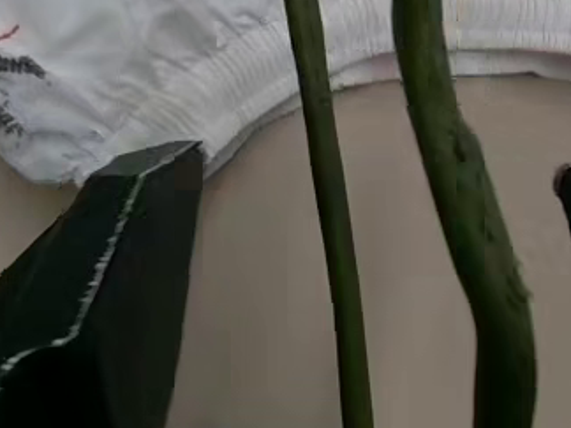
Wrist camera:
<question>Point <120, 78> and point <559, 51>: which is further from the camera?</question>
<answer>point <559, 51></answer>
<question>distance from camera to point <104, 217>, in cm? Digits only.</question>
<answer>7.0</answer>
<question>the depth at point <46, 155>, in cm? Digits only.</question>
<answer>18.2</answer>
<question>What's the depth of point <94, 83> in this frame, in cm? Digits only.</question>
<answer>19.1</answer>
